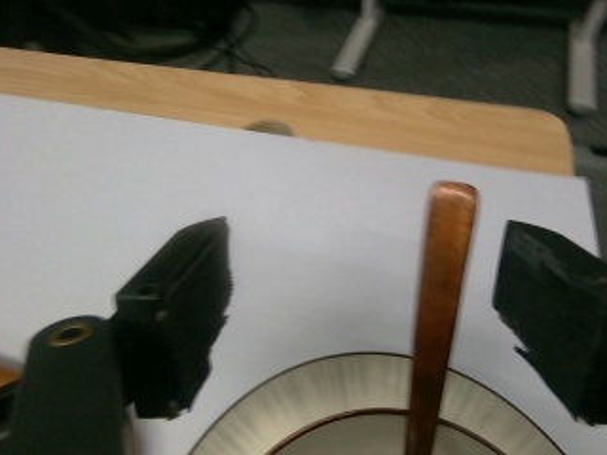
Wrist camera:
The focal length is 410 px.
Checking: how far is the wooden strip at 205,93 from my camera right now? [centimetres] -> 41.6 cm.
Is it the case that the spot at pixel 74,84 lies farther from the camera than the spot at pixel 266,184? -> Yes.
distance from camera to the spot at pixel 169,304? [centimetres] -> 6.9 cm.
